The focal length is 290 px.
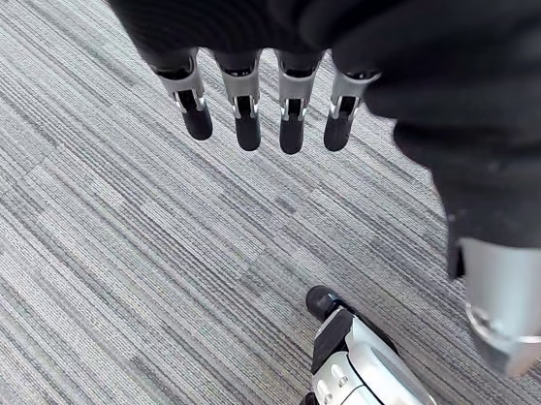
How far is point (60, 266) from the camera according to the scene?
559 millimetres

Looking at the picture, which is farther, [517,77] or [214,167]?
[214,167]

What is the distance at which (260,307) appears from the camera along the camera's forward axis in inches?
21.14

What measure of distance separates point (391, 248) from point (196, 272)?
14.75 inches

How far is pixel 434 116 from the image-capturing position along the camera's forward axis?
0.282 ft

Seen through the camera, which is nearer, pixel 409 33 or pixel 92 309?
pixel 409 33

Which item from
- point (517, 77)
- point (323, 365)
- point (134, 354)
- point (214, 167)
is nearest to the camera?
point (517, 77)

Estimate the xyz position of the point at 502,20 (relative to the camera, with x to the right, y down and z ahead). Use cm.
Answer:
(5.1, -4.0, 6.2)

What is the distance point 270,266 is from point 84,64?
62.2 cm

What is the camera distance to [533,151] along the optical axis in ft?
0.251

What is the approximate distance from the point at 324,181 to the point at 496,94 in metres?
0.534

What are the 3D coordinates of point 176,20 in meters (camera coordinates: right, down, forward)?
(-0.033, -0.064, 0.106)

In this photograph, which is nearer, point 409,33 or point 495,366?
point 409,33

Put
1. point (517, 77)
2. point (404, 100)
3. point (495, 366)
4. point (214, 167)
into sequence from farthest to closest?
point (214, 167) > point (495, 366) > point (404, 100) > point (517, 77)

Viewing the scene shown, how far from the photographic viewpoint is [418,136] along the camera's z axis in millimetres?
99

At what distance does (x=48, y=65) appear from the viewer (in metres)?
0.687

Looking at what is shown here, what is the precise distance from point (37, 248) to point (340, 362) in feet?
1.912

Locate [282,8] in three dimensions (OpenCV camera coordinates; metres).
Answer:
(0.004, -0.060, 0.091)

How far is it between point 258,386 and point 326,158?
1.458 ft

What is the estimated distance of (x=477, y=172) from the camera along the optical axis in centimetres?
9.1

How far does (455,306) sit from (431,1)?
0.602 meters

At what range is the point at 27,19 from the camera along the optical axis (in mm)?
728

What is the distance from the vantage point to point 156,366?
0.513 m
